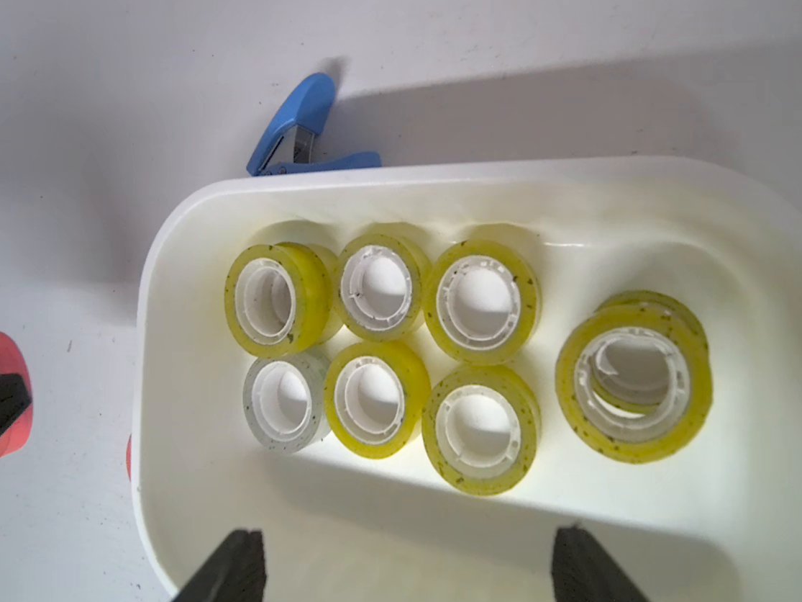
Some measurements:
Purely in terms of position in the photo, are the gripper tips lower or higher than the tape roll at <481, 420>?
The gripper tips are lower in the photo.
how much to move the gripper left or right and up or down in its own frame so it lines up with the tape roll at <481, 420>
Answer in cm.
You'd move 3 centimeters right and 6 centimeters down.
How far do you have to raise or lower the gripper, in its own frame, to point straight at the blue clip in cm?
3 centimeters up in the tool frame.
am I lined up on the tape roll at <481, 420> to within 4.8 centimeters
no
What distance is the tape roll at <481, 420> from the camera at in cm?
22 centimeters, roughly.
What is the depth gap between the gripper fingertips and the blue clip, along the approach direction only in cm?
Something like 18 centimeters.
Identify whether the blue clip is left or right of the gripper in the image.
Left for the blue clip.
